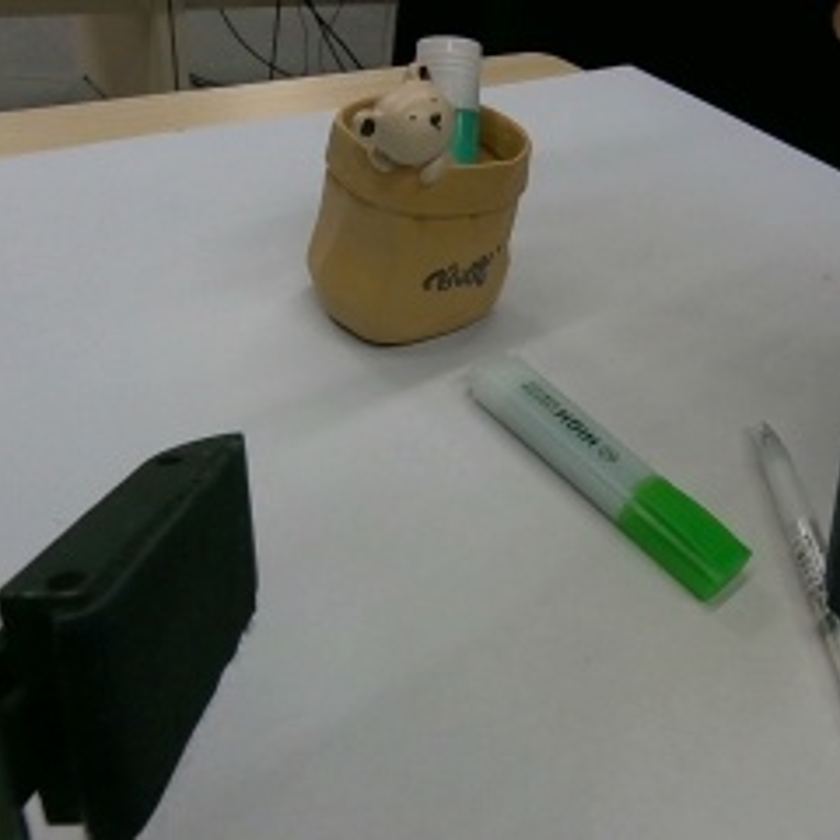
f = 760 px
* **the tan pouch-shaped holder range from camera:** 28 cm
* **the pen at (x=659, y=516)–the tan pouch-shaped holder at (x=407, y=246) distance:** 13 cm
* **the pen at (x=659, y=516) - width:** 2 cm
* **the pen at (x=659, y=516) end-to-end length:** 12 cm
